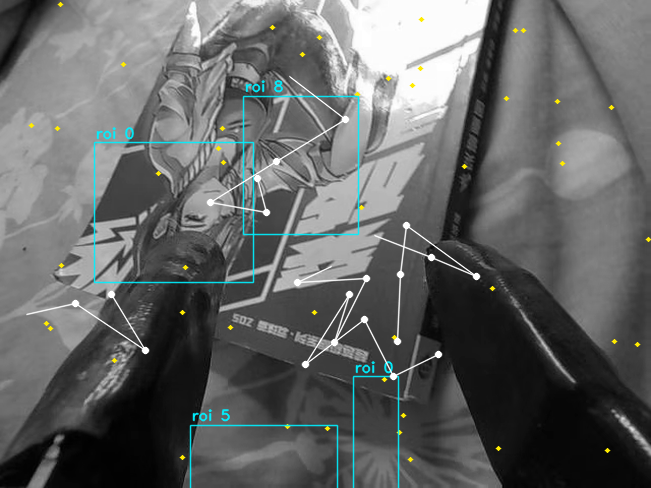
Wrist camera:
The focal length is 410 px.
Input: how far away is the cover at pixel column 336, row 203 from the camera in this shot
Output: 129 mm
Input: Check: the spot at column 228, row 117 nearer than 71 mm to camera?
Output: no
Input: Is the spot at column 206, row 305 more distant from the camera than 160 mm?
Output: no
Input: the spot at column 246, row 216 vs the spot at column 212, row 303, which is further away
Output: the spot at column 246, row 216
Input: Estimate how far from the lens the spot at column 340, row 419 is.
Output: 120 mm
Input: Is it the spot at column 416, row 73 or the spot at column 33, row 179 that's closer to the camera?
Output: the spot at column 416, row 73
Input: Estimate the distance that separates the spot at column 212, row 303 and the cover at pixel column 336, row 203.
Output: 56 mm
